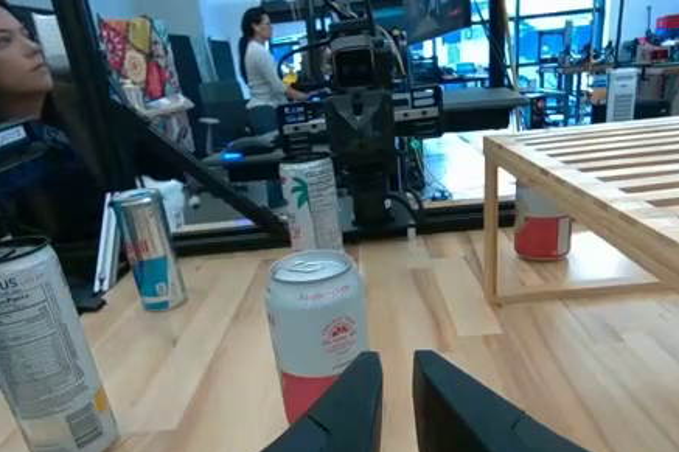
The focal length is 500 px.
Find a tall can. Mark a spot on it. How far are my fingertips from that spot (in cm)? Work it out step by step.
Where the fingertips would meet: at (400, 369), depth ≈ 10.9 cm
Tall can: at (137, 204), depth ≈ 54.8 cm
Forward = object depth − fingertip depth = 54.8 − 10.9 = 43.9 cm
Right of the fingertips ≈ -24.4 cm
Down from the fingertips ≈ -10.5 cm
Straight-line distance = √(forward² + right² + down²) = √(43.9² + (-24.4)² + (-10.5)²) = 51.3 cm
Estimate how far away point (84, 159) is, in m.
0.934
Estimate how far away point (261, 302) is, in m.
0.584
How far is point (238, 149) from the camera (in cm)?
125.1
